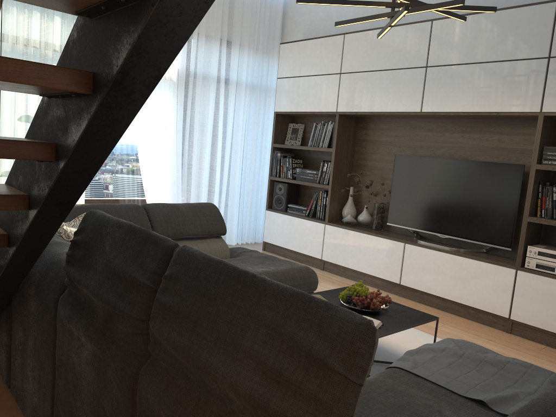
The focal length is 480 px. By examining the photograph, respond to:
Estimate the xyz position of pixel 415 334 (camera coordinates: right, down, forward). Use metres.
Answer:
(1.00, 0.91, 3.50)

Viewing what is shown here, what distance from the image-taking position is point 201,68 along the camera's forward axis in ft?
17.6

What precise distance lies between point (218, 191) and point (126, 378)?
4.52m

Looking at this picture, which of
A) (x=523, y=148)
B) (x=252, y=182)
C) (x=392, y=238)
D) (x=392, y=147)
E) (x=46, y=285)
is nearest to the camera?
(x=46, y=285)

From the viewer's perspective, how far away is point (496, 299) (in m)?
3.78

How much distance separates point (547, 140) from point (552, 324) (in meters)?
1.36

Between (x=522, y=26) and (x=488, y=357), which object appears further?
(x=522, y=26)

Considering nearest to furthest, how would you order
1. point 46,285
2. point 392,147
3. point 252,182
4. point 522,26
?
point 46,285
point 522,26
point 392,147
point 252,182

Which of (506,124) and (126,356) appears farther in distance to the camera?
(506,124)

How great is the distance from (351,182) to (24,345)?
3.85 m

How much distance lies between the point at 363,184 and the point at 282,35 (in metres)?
2.34

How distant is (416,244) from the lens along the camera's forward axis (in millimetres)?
4332

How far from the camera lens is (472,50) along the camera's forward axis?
3899 mm

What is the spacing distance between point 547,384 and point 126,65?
1.86 m

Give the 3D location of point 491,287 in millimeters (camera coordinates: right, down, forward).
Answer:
(1691, 625, 3810)

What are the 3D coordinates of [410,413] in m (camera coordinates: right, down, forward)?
(0.45, 0.69, 1.63)

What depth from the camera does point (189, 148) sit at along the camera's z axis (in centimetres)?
553

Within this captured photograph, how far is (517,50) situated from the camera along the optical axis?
11.9ft

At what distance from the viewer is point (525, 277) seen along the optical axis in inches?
142

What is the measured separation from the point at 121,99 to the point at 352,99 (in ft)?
13.1

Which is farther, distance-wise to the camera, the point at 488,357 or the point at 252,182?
the point at 252,182

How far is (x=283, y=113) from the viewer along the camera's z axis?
5.64 m

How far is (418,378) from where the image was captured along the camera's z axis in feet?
6.19
